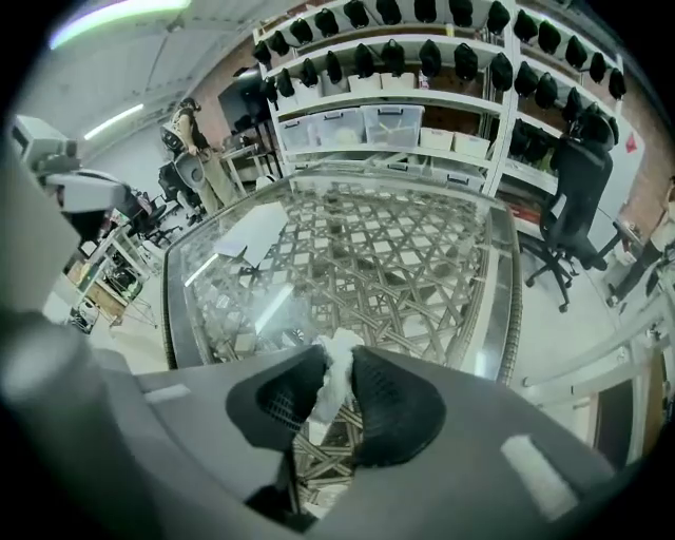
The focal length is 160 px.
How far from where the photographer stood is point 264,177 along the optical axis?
1481 mm

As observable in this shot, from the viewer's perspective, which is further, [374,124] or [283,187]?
[374,124]

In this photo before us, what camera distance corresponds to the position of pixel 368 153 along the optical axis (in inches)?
48.83

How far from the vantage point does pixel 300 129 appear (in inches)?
45.67

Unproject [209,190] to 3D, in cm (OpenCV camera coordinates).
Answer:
(-167.6, -99.7, 156.9)

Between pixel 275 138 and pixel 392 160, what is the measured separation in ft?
5.687

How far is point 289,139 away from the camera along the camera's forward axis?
1293 millimetres

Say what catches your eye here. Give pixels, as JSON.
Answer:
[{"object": "crumpled white tissue", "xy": [335, 370]}]

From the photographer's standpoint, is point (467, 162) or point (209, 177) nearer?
point (467, 162)

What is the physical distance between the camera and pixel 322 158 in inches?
55.56

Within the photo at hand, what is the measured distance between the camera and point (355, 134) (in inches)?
42.32

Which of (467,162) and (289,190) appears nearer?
(289,190)

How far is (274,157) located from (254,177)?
110.7 cm

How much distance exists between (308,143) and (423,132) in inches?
40.12

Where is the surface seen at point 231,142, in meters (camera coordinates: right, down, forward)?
(-1.809, -2.085, 1.916)

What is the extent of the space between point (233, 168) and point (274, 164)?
648mm

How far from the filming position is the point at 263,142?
182.1 centimetres

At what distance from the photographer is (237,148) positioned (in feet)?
6.699
